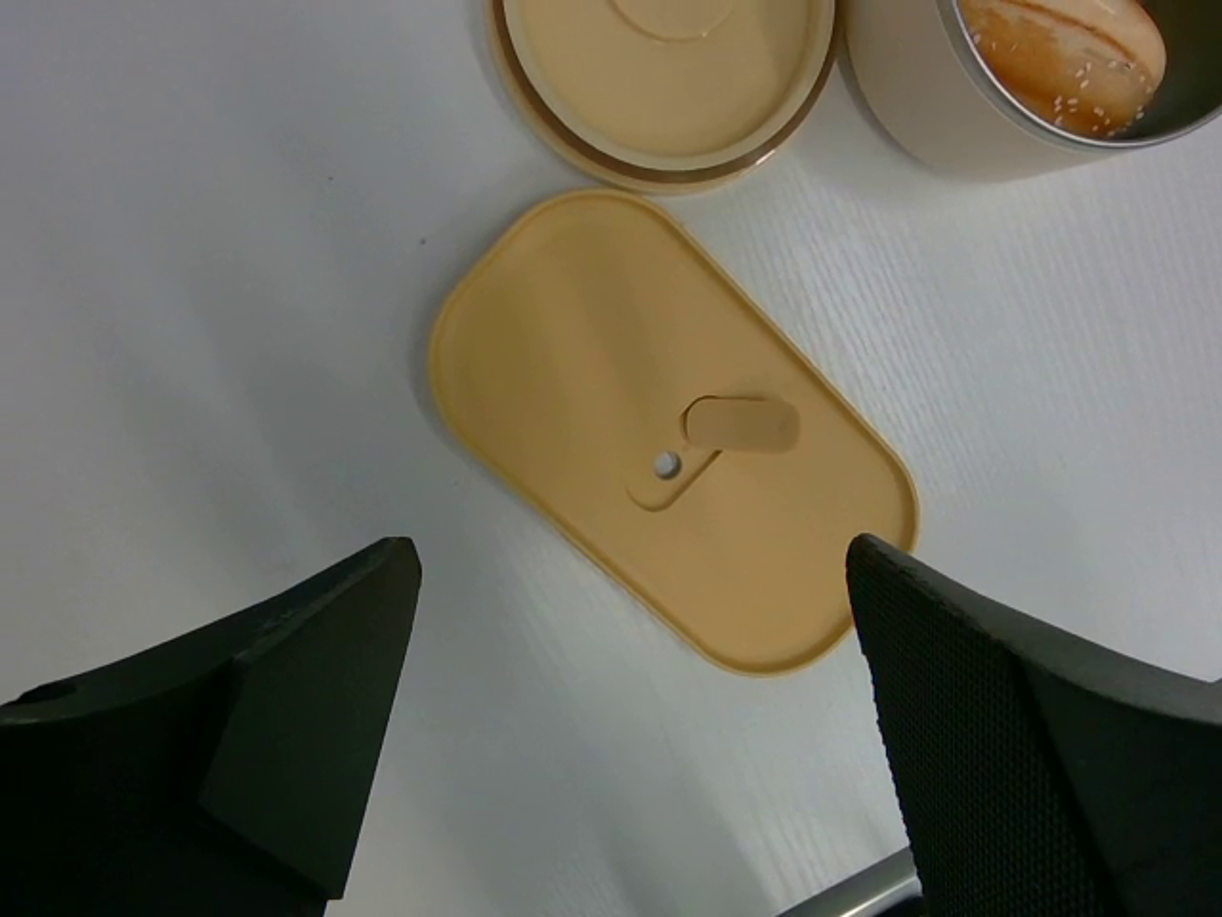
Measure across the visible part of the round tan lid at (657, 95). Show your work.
Actual size: about 9.8 cm
Edges: (516, 95), (816, 95)
Size in pixels = 816 - 516 = 300 px
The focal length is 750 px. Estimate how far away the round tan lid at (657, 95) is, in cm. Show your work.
Depth = focal length * actual size / size in pixels = 750 * 9.8 / 300 = 24.5 cm
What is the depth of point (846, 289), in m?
0.266
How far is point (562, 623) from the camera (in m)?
0.271
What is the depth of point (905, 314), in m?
0.270
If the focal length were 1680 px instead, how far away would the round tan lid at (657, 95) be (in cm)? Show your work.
Depth = focal length * actual size / size in pixels = 1680 * 9.8 / 300 = 54.9 cm
